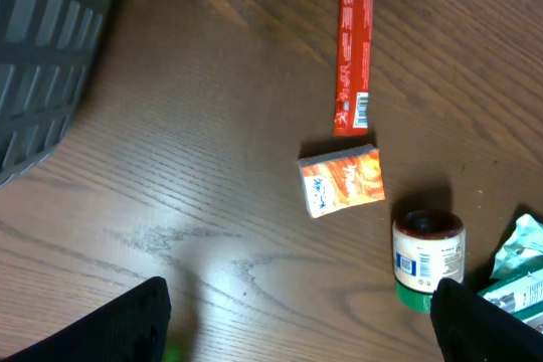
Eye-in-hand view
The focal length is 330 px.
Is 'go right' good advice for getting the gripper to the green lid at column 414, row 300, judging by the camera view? yes
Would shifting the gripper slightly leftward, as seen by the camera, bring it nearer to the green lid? no
